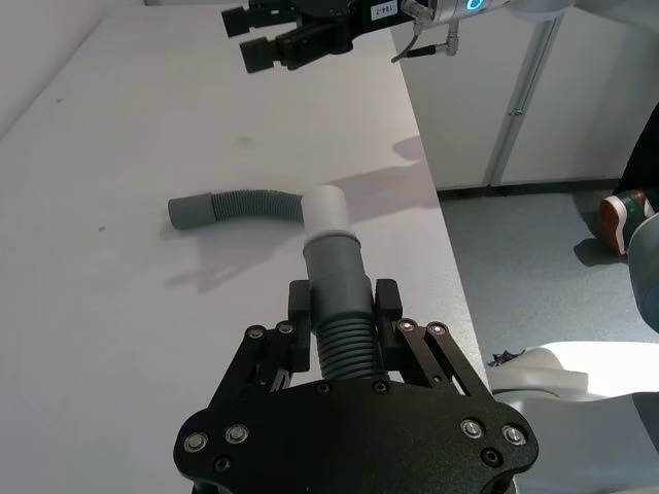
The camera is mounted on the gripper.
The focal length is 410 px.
Measured from the camera, the point at [603, 223] is 44.6 inches away.
In terms of distance to the camera, between the point at [99, 102] and the point at [395, 387] the larger belongs to the point at [99, 102].
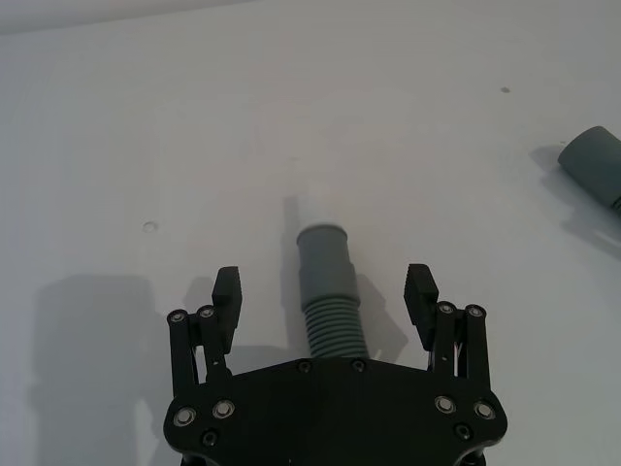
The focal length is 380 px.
Measured from the camera, the point at [382, 373] is 4.3 inches away.
In terms of distance to the camera, between the point at [447, 276] and the point at [193, 166] the larger belongs to the point at [193, 166].
